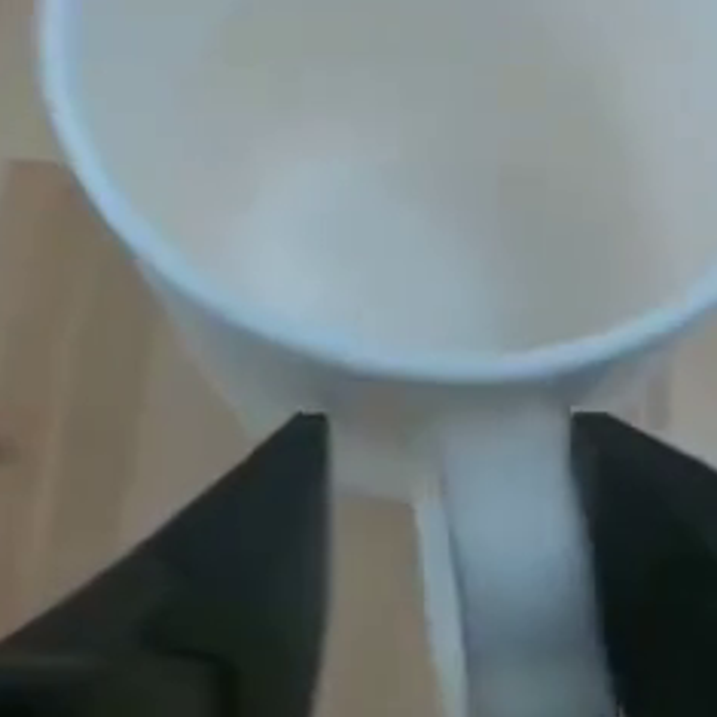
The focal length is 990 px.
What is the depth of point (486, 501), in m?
0.099
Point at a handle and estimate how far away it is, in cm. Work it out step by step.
Position in the image: (504, 535)
Edges: (426, 592), (588, 566)
Apparent span = √((588 - 426)² + (592 - 566)²) = 164 px
Physical span ≈ 1.6 cm
Depth = focal length × physical span / apparent span = 990 × 1.6 / 164 = 9.7 cm
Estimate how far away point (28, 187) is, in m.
0.192
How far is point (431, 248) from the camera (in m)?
0.162
